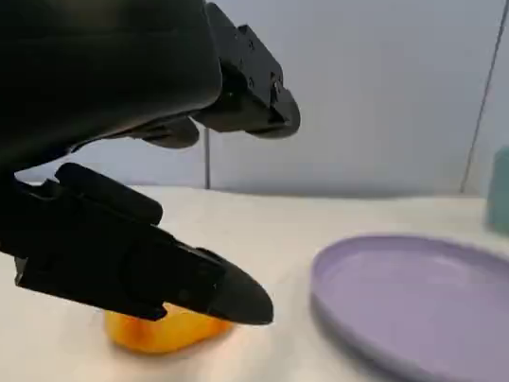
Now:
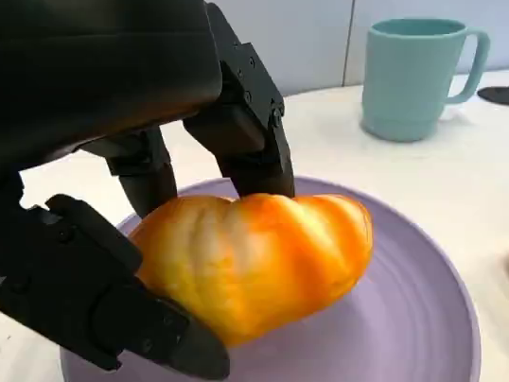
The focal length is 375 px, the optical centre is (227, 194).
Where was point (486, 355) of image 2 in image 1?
out of view
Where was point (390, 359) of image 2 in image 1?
out of view
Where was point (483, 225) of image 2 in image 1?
out of view
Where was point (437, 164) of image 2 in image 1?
out of view
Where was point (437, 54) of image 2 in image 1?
out of view
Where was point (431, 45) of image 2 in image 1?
out of view
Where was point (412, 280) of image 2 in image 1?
out of view
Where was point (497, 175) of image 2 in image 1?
out of view
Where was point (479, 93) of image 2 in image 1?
out of view
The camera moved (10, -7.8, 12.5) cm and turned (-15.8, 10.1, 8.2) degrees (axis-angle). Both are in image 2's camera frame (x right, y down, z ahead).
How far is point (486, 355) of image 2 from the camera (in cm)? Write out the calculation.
In image 1: out of view, so can't triangulate
Estimated depth ≈ 17.0 cm
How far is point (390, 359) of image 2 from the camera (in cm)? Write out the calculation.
In image 1: out of view, so can't triangulate
Estimated depth ≈ 17.0 cm
